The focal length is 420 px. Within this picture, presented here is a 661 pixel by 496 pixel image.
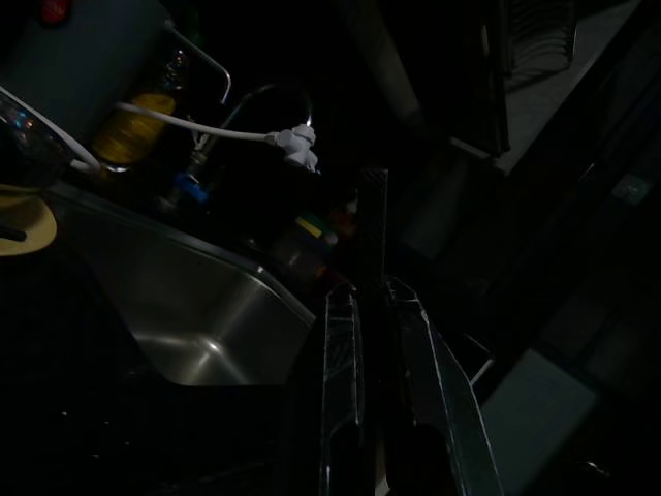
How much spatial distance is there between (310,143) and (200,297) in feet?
1.224

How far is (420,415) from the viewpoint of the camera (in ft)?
0.209

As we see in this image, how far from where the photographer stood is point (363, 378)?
70 mm

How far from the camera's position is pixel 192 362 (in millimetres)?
801

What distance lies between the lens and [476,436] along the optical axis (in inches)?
2.45

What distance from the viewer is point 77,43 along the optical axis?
47.8 cm

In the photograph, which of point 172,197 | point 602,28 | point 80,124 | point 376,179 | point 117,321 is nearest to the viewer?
point 376,179

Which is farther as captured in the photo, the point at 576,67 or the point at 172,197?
the point at 576,67

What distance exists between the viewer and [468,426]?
63 millimetres

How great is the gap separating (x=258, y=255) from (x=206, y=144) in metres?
0.302

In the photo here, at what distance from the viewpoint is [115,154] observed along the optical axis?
64.5cm

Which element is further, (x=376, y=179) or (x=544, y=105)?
(x=544, y=105)

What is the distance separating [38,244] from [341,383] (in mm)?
312

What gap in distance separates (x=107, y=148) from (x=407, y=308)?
2.218 ft

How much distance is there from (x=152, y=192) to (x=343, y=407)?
740 mm

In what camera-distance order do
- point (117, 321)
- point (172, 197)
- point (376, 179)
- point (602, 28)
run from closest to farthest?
1. point (376, 179)
2. point (117, 321)
3. point (172, 197)
4. point (602, 28)

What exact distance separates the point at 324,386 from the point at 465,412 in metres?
0.022

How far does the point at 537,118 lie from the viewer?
986 mm

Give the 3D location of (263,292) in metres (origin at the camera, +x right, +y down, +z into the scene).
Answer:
(-0.145, 0.107, 0.868)

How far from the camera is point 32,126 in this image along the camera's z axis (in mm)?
295

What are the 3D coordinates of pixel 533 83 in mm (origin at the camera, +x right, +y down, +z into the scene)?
(463, -366, 972)

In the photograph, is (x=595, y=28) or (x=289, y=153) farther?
(x=595, y=28)

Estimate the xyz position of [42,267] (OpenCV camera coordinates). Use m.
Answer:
(-0.208, 0.019, 0.297)
